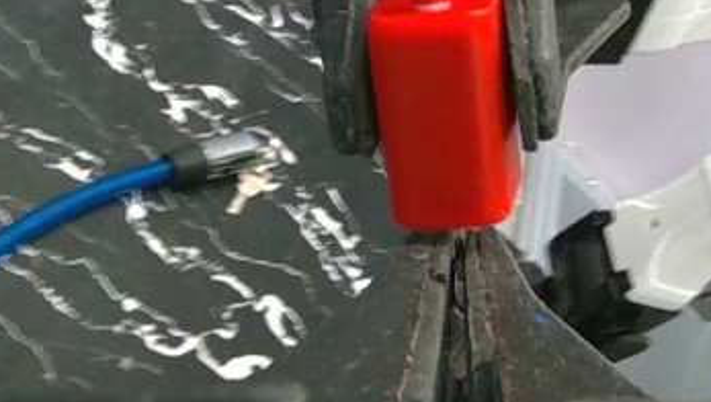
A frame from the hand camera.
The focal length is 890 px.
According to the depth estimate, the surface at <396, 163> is 122 millimetres from the camera.
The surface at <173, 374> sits 483 millimetres from the camera.
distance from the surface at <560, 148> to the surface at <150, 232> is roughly 491 millimetres
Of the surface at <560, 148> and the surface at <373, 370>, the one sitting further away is the surface at <560, 148>.
